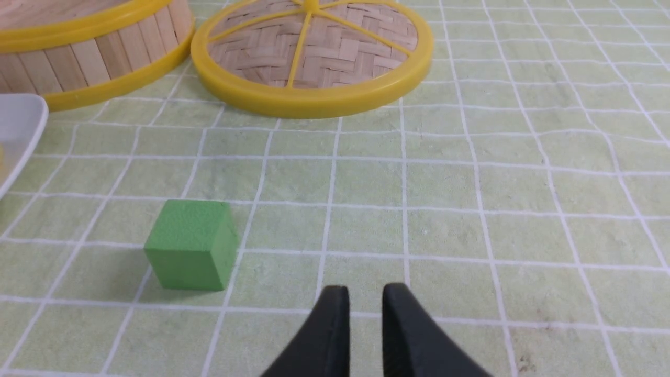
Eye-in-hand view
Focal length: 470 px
Can you tell how much farther the camera is from the point at (561, 91) than from the point at (282, 248)? Reply in plain English. -> It's 13.0cm deeper.
How far from the camera would you say the point at (525, 326) is? Reply in plain English. -> 24.7cm or so.
Tell me which of the point at (427, 218) and the point at (364, 22) is more distant from the lens. Reply in plain English. -> That would be the point at (364, 22).
If I'm looking through this camera, how far away is the point at (546, 91)? Reply in plain English. -> It's 41.5cm away.
Camera-to-point at (144, 93) range? Reply in plain English. -> It's 41.0cm away.
What's the 3D distance the point at (546, 91) to the point at (364, 22)? Reply in plain English. -> The distance is about 17.5cm.
